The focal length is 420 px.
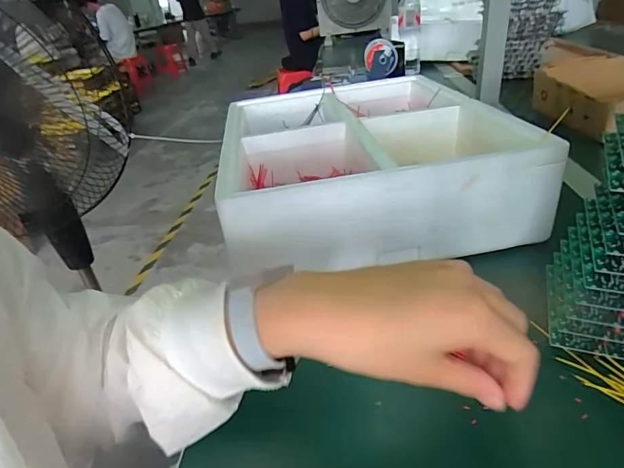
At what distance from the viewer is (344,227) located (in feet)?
1.28

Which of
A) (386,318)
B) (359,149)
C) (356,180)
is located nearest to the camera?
(386,318)

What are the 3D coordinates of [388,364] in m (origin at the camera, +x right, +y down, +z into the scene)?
(0.038, 0.065, 0.209)

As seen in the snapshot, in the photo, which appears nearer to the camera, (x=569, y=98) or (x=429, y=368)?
(x=429, y=368)

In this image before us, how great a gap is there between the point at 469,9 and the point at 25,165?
1.46 meters

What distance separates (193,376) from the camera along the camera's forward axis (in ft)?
0.81

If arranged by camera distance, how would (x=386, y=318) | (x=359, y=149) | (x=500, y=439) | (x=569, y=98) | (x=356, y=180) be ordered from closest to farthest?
(x=386, y=318) < (x=500, y=439) < (x=356, y=180) < (x=359, y=149) < (x=569, y=98)

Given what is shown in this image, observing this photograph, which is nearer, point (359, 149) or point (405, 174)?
point (405, 174)

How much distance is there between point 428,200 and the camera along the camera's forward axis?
0.38 m

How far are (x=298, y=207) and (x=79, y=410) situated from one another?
21.9cm

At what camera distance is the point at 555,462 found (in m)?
0.25

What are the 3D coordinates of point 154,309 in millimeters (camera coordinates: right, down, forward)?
(-95, 46, 253)

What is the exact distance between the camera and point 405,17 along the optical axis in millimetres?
1189

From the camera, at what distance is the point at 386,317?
20.2 cm

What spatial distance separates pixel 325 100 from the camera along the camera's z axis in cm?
68.2

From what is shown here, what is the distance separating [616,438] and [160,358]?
11.01 inches

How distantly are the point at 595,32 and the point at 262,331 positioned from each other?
1867 millimetres

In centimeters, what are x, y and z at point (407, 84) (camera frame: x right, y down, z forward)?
(15.9, -25.0, 70.2)

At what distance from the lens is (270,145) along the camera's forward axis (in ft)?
1.74

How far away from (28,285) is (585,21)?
6.548 feet

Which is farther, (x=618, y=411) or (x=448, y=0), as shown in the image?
(x=448, y=0)

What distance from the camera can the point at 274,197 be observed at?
0.36 m

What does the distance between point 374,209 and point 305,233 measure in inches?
2.65
